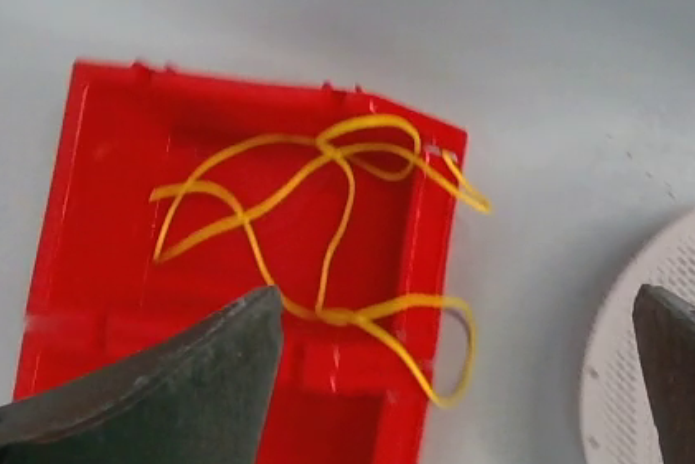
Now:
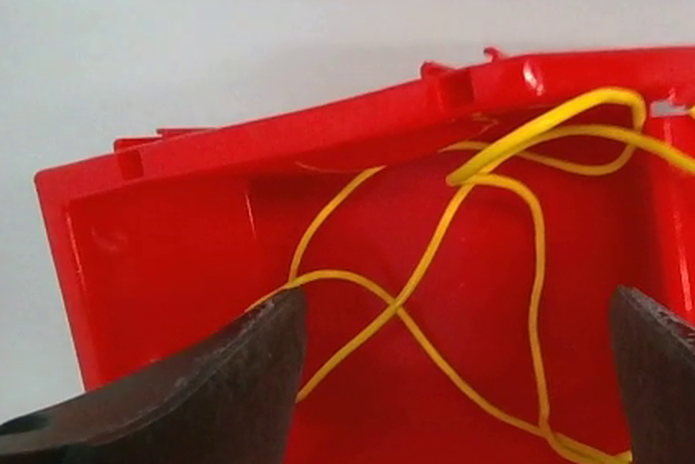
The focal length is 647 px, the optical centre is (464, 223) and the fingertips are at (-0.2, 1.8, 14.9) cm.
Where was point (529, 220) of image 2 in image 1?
[344, 194]
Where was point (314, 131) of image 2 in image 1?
[253, 99]
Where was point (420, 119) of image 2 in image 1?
[312, 113]
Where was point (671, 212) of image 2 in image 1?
[420, 211]
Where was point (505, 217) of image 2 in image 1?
[331, 188]
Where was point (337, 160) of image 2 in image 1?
[255, 121]
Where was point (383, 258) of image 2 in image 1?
[245, 188]
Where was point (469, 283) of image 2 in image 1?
[295, 219]
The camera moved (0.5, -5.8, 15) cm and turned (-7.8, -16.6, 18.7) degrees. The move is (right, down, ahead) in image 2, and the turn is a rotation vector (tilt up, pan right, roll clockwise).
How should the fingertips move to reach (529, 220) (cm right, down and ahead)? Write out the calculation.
Match in image 1: (344, 194)
Lens distortion: small
With the camera's turn undone = (344, 194) rotated by (7.8, 16.6, -18.7) degrees = (512, 116)
Shift in y = 116 - 220 = -104 px
Pixels from centre = 116 - 223 = -107 px
Depth = (focal length * move down - pixels from centre * move ahead) / shift = (647 * (-5.8) - (-107) * 15) / (-104) = (-3752.6 - (-1605)) / (-104) = -2147.6 / (-104) = 20.6 cm
Right of the camera = (x - centre x) * depth / focal length = (529 - 464) * 20.6 / 647 = 2.1 cm
Down from the camera = (y - centre y) * depth / focal length = (220 - 223) * 20.6 / 647 = -0.1 cm
Offset = (right, down, depth) - fingertips = (2.1, -0.1, 20.6) - (-0.2, 1.8, 14.9) = (2.3, -1.9, 5.7) cm
Between the fingers? no
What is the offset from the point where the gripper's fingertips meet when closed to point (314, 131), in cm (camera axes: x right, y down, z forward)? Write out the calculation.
Match in image 1: (253, 99)
Lens distortion: small
With the camera's turn undone = (253, 99) rotated by (7.8, 16.6, -18.7) degrees = (400, 59)
Shift in x = 400 - 314 = 86 px
Pixels from centre = 400 - 464 = -64 px
Depth = (focal length * move right - pixels from centre * move ahead) / shift = (647 * 0.5 - (-64) * 15) / 86 = (323.5 - (-960)) / 86 = 1283.5 / 86 = 14.9 cm
Right of the camera = (x - centre x) * depth / focal length = (314 - 464) * 14.9 / 647 = -3.5 cm
Down from the camera = (y - centre y) * depth / focal length = (131 - 223) * 14.9 / 647 = -2.1 cm
Offset = (right, down, depth) - fingertips = (-3.5, -2.1, 14.9) - (-0.2, 1.8, 14.9) = (-3.3, -3.9, 0.0) cm
Between the fingers? no
